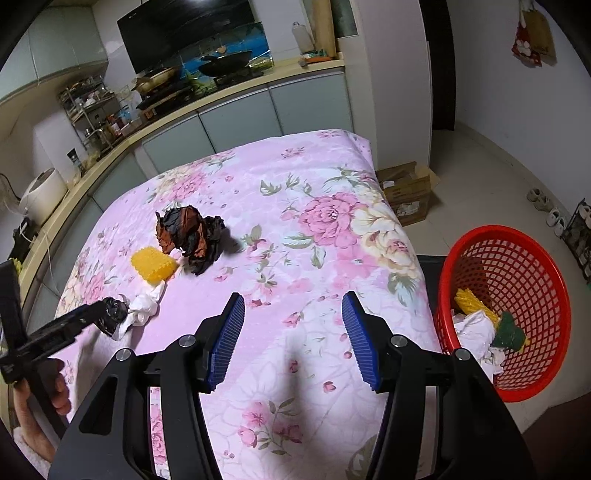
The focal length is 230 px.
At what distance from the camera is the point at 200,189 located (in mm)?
372

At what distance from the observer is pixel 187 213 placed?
237mm

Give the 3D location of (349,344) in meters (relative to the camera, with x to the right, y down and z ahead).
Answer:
(0.043, 0.077, 0.157)

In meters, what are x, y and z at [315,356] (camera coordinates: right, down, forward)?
(0.017, 0.087, 0.157)

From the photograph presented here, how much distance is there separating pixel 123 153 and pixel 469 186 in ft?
6.72

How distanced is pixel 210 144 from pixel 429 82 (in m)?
1.10

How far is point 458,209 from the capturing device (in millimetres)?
1031

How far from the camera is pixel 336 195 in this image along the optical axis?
0.890 ft

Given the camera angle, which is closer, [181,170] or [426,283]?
[426,283]

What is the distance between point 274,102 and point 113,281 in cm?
101.0

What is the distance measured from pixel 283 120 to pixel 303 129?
117mm

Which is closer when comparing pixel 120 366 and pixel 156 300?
pixel 120 366

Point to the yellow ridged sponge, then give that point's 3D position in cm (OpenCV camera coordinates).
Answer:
(153,267), at (-17.4, 3.1, 24.5)

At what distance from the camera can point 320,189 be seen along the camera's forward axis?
0.943 feet

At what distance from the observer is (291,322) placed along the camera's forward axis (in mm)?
182

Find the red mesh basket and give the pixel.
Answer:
[517,295]

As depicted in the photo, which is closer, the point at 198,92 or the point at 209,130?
the point at 209,130

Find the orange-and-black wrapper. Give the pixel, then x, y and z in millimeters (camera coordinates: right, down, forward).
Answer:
(188, 235), at (-118, -8, 238)

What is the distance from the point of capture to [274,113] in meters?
0.98

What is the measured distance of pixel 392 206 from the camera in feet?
3.16
